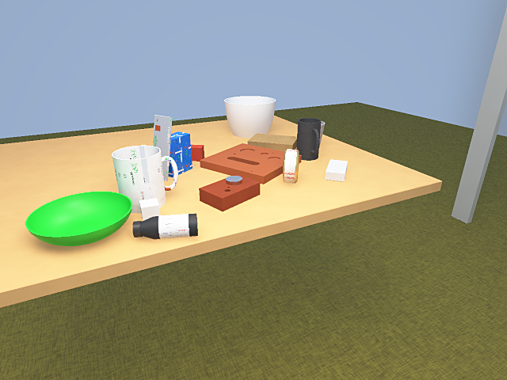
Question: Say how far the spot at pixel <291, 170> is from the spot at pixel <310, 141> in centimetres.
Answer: 22

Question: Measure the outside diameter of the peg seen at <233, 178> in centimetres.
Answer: 4

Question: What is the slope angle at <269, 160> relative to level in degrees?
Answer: 3

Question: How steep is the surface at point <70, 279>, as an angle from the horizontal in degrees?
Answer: 89

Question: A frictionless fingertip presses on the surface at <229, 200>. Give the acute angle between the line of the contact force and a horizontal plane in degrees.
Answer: 1

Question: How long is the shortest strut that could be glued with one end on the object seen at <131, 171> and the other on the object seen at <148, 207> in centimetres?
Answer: 1

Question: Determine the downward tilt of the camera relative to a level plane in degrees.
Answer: 24

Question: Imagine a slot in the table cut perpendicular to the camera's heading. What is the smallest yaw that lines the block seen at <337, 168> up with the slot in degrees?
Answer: 72

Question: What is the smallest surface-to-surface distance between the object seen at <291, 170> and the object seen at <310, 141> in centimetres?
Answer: 11

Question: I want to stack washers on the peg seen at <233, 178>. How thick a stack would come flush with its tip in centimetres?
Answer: 1

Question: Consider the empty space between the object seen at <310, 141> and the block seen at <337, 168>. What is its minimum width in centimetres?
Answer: 5

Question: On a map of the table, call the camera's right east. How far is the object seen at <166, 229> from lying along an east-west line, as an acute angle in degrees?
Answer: 9

